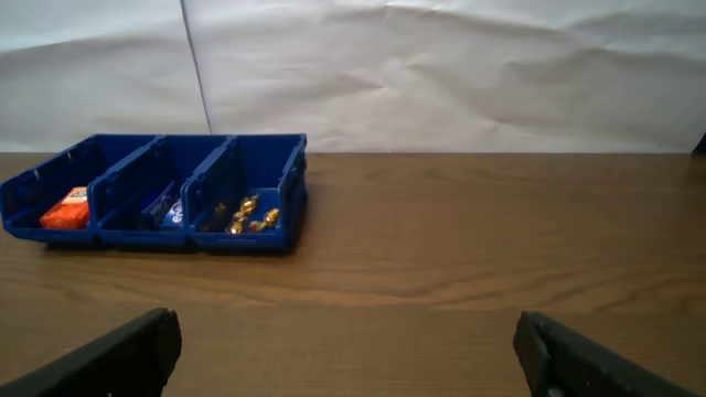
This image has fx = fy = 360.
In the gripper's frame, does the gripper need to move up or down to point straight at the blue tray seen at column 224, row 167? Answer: The gripper should go down.
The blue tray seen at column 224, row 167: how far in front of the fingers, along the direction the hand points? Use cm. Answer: 31 cm or so.
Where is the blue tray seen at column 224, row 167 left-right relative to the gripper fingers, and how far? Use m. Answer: It's 0.15 m to the left.
